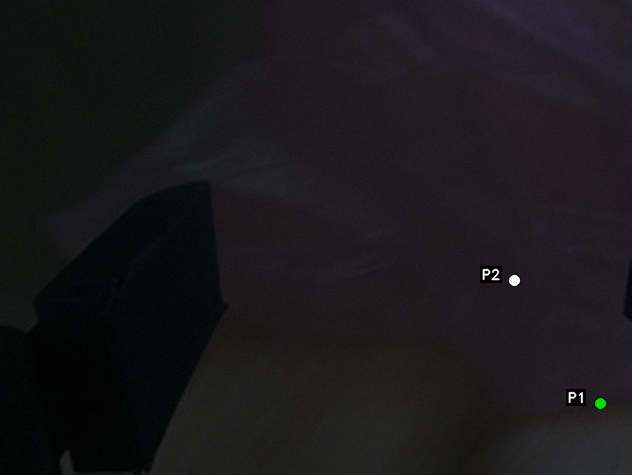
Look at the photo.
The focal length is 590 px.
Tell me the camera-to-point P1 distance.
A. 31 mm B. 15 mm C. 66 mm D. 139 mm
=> D
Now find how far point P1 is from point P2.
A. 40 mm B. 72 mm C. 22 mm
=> A
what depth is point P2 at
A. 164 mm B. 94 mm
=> A
